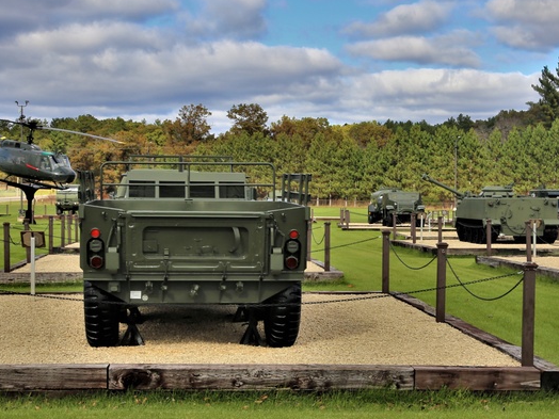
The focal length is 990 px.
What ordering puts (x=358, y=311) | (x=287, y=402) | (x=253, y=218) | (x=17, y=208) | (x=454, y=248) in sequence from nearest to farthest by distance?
(x=287, y=402), (x=253, y=218), (x=358, y=311), (x=454, y=248), (x=17, y=208)

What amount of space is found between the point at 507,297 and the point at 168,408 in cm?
916

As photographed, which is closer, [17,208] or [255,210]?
[255,210]

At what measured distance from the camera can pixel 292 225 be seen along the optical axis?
9906 millimetres

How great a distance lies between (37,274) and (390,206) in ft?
94.5

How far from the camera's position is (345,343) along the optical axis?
1047cm

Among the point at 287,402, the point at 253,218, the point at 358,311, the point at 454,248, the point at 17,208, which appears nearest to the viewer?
the point at 287,402

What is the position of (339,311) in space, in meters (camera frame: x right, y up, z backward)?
(0.82, -1.39, -13.32)

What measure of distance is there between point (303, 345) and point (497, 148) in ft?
232

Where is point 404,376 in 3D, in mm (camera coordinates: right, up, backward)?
(1076, -1438, -8408)

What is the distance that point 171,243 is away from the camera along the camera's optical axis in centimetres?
979

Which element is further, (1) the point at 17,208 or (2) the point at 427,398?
(1) the point at 17,208

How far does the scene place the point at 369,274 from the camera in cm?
2024

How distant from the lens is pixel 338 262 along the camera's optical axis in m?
23.4

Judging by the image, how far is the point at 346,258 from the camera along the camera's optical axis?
25000 millimetres

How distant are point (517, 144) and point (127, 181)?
216 feet

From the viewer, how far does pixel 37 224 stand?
150 feet

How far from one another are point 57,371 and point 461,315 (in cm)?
685

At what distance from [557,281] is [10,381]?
1253 cm

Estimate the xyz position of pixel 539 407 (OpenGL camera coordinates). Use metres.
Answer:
(2.14, -1.63, -8.02)

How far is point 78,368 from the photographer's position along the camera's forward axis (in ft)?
27.4

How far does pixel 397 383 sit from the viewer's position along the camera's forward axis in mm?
8409

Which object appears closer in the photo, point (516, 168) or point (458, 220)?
point (458, 220)
